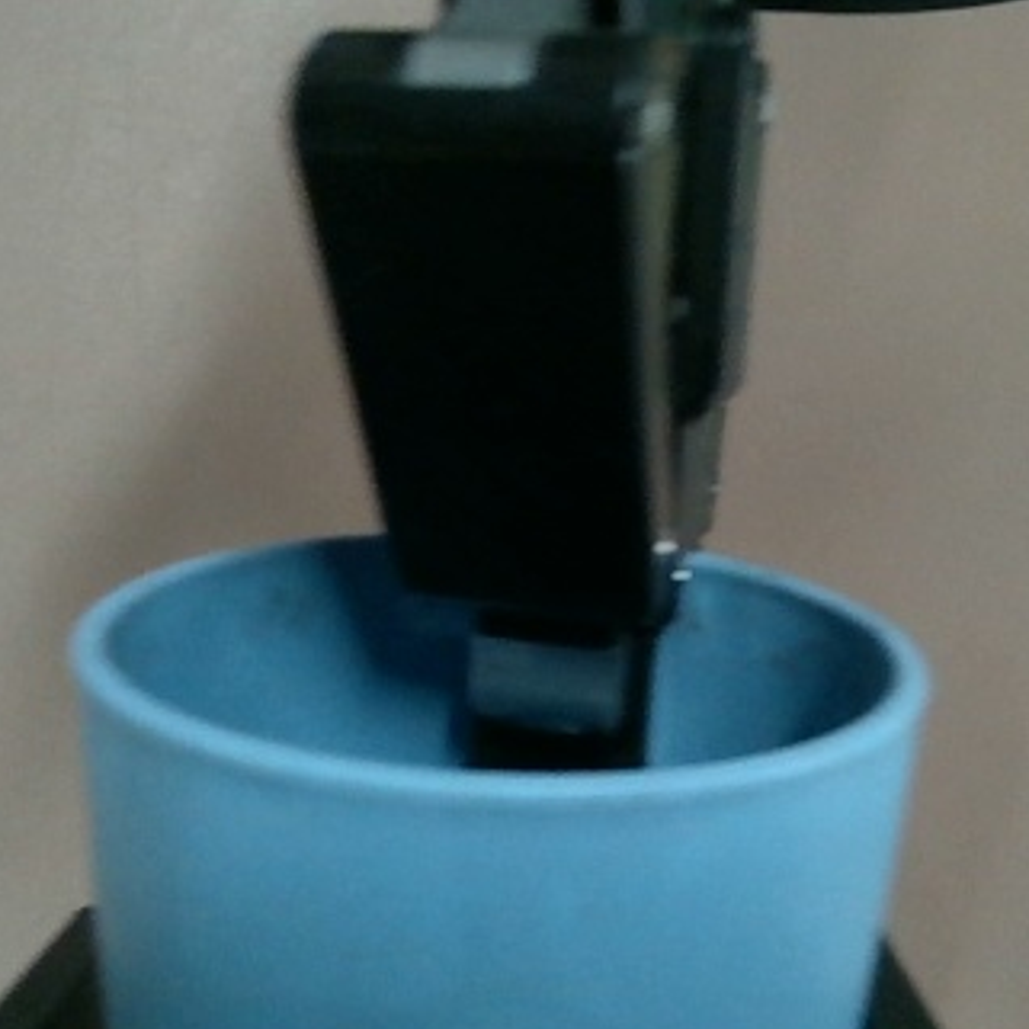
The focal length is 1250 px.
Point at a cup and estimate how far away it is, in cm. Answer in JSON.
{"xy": [453, 1020], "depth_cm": 9.7}
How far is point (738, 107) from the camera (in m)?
0.141
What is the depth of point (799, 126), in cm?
54.1
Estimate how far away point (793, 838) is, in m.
0.102
